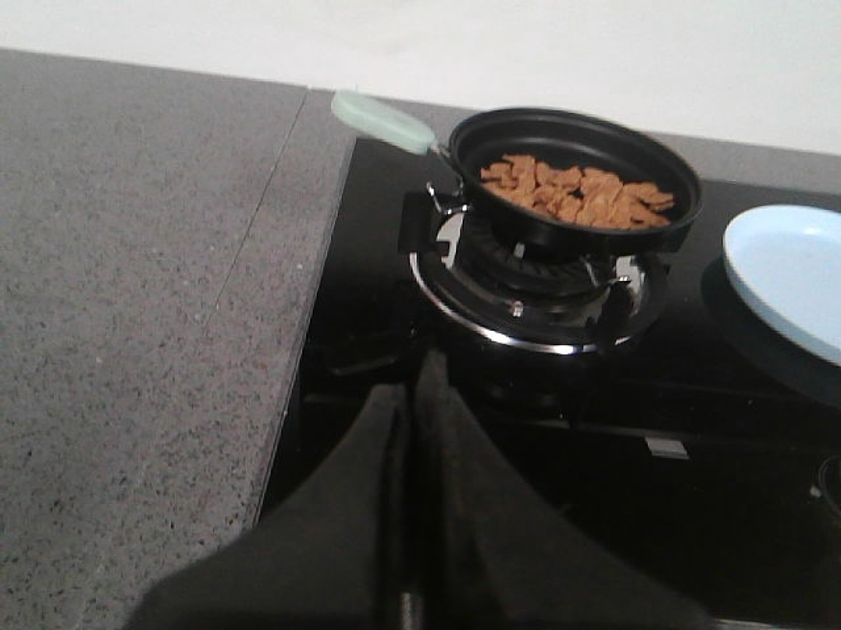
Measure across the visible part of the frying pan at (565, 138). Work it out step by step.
Real size ≈ 21.2 cm
Opposite edges: (347, 123), (694, 218)
Apparent size = √((694 - 347)² + (218 - 123)²) = 360 px
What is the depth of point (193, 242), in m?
0.46
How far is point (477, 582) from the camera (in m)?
0.07
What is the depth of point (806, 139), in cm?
70.3
